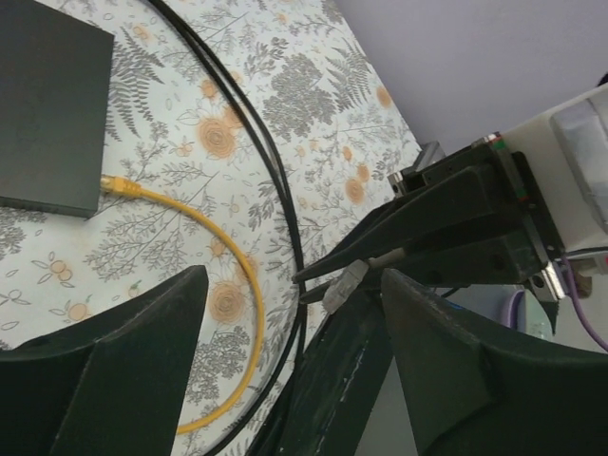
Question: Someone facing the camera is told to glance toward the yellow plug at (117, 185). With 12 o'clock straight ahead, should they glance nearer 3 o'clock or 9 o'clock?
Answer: 3 o'clock

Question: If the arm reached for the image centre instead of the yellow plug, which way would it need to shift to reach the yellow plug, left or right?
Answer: left

